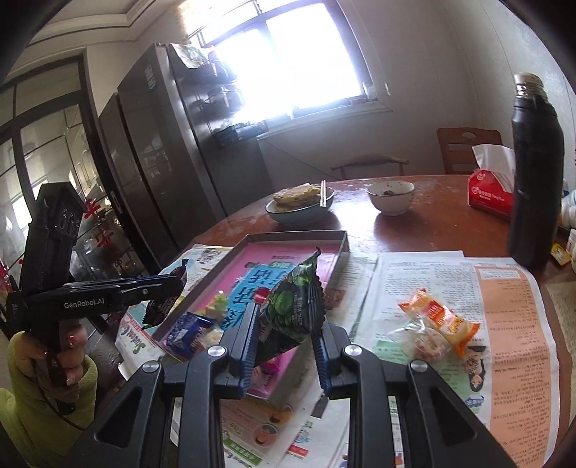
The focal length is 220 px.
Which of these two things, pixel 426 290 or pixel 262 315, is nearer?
pixel 262 315

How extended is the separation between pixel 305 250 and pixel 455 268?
26.7 cm

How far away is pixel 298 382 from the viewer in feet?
0.690

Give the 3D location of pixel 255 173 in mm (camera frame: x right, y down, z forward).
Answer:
(-195, -508, 1365)

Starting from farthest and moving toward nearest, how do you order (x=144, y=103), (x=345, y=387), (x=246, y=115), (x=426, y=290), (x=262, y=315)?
(x=246, y=115), (x=144, y=103), (x=426, y=290), (x=262, y=315), (x=345, y=387)

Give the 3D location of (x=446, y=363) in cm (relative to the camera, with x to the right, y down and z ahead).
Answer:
(16.6, 11.5, 16.0)

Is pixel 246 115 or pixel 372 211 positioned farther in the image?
pixel 246 115

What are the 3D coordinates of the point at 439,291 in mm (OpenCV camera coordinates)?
(207, 53, 242)

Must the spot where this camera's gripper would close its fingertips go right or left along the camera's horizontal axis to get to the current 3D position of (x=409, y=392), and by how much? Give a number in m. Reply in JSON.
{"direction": "right", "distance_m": 0.043}

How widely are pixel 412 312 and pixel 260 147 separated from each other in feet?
4.864

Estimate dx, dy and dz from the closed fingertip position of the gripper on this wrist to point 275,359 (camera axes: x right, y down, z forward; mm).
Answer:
(-12, 82, 94)

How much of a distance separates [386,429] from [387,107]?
1433 millimetres

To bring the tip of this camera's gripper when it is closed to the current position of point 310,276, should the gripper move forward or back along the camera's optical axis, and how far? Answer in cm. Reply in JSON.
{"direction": "back", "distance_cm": 2.2}

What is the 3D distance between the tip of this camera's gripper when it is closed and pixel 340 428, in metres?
0.138

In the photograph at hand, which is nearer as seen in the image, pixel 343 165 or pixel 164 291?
pixel 164 291

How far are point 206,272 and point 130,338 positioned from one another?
0.233 m

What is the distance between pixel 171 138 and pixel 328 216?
2.917ft

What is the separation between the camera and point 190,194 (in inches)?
41.03

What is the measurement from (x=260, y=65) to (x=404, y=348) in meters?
1.737

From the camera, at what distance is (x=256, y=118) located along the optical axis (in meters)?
1.218

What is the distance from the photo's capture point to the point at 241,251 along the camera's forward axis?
46.8 centimetres

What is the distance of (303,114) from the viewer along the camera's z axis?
127.9 centimetres

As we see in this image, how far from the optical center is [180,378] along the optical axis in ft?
0.214

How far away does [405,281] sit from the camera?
283 millimetres

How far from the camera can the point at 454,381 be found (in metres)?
0.141

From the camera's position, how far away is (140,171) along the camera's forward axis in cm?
108.0

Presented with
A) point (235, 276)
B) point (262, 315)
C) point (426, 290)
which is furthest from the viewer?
point (235, 276)
